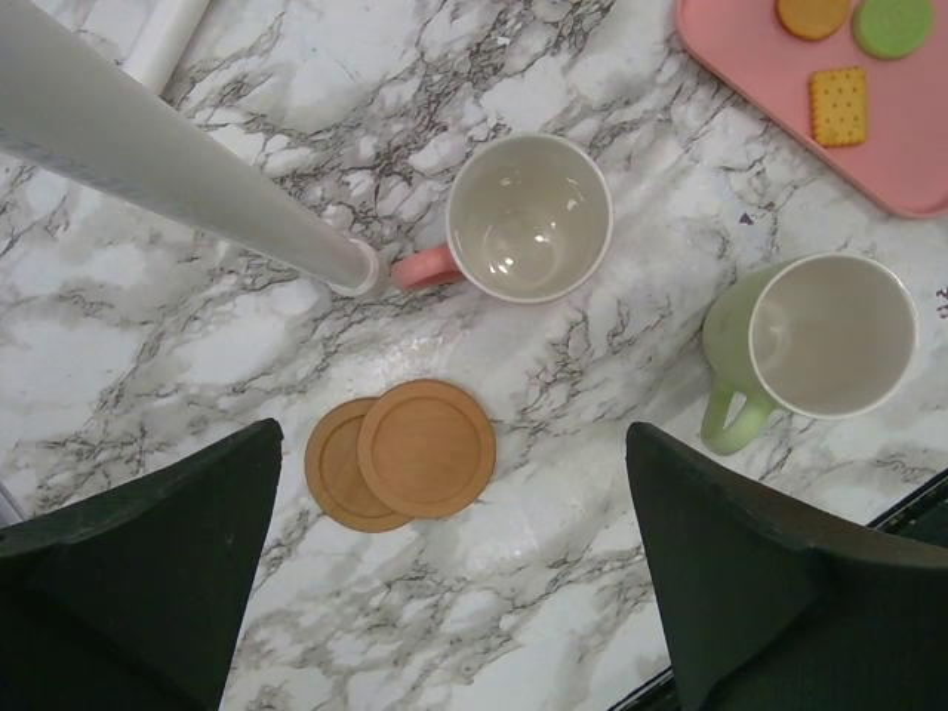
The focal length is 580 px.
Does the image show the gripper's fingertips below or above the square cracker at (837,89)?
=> below
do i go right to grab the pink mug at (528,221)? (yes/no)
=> yes
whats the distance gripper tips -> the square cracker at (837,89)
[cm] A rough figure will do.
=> around 37 centimeters
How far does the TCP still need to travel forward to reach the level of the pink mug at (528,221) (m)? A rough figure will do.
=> around 0.23 meters
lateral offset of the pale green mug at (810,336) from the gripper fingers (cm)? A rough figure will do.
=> right 21 centimeters
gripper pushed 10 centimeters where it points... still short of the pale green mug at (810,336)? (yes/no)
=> yes
